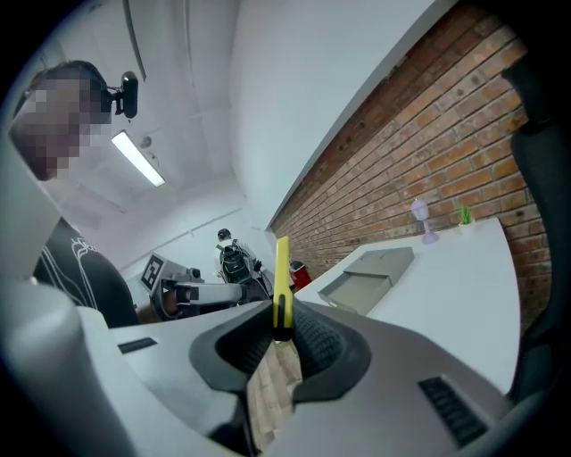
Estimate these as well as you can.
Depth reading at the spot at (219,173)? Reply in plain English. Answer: Close to 2.66 meters.
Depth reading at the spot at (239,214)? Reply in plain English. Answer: Close to 2.67 meters.
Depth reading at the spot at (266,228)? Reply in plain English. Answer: Close to 2.51 meters.
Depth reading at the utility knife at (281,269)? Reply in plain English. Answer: Close to 0.12 meters.
